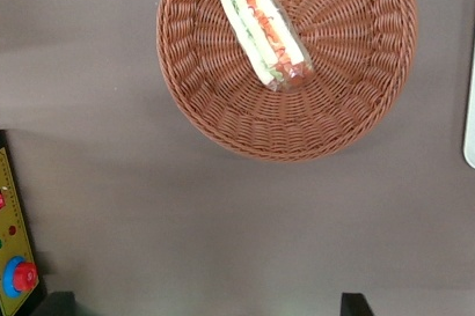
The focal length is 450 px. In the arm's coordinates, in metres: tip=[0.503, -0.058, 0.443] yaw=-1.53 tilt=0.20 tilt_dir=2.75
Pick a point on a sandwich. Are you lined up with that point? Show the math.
Sandwich: pixel (263, 28)
Where the gripper would land: (262, 80)
Error right in the image ≈ 0.004 m
Error up in the image ≈ 0.069 m
Image right, in the arm's axes = (cos(yaw), sin(yaw)) = (cos(-1.53), sin(-1.53)) = (0.041, -0.999)
Image up, in the arm's axes = (-sin(yaw), cos(yaw)) = (0.999, 0.041)
Move = error right · image right + error up · image up = 0.004 · (0.041, -0.999) + 0.069 · (0.999, 0.041) = (0.069, -0.001) m
New position = tip + move = (0.503, -0.058) + (0.069, -0.001) = (0.572, -0.059) m
Length of the move = √(0.069² + (-0.001)²) = 0.069 m
Lined up (within 0.02 m)? 0.069 ≥ 0.02, so no
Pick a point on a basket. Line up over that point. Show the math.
Basket: pixel (364, 92)
Where the gripper would land: (262, 80)
Error right in the image ≈ 0.126 m
Error up in the image ≈ -0.013 m
Image right, in the arm's axes = (cos(yaw), sin(yaw)) = (cos(-1.53), sin(-1.53)) = (0.041, -0.999)
Image up, in the arm's axes = (-sin(yaw), cos(yaw)) = (0.999, 0.041)
Move = error right · image right + error up · image up = 0.126 · (0.041, -0.999) + (-0.013) · (0.999, 0.041) = (-0.008, -0.126) m
New position = tip + move = (0.503, -0.058) + (-0.008, -0.126) = (0.495, -0.184) m
Length of the move = √((-0.008)² + (-0.126)²) = 0.126 m
Lined up before moving (within 0.02 m)? 0.126 ≥ 0.02, so no
